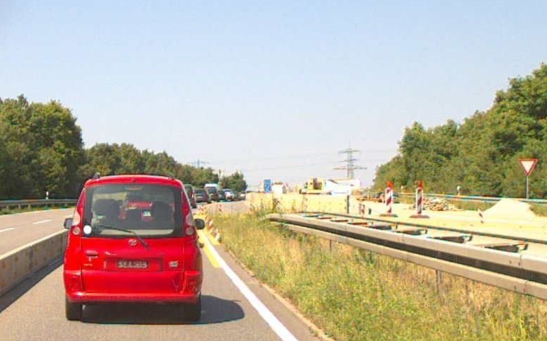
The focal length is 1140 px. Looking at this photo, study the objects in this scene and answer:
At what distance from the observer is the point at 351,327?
1074 centimetres

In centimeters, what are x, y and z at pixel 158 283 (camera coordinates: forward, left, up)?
(1273, 128, -121)

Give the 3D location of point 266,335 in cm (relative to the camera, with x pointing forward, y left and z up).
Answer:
(1208, 8, -166)

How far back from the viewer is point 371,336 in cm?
977

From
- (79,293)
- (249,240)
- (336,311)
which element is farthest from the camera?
(249,240)

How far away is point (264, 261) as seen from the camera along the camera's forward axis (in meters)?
21.4

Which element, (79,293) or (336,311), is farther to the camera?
(79,293)

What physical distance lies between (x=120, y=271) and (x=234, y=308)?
255cm

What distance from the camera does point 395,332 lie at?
31.7 ft

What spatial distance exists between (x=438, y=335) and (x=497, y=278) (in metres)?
0.95

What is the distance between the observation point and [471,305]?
10211 mm

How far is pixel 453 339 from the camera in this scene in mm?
9334

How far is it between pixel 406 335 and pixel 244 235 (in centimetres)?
1819

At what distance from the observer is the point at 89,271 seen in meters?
12.7

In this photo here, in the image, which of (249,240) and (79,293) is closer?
(79,293)

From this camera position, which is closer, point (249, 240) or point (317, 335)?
point (317, 335)

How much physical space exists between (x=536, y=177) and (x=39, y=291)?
60296mm

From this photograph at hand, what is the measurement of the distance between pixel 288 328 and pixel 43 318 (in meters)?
2.96

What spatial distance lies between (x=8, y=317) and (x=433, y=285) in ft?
16.1

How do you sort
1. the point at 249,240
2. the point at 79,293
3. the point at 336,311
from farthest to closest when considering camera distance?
the point at 249,240 > the point at 79,293 > the point at 336,311

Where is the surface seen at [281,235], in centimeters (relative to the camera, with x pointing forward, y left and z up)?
(2612, -18, -141)

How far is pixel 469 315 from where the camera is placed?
33.7 ft

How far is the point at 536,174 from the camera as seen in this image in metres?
73.7
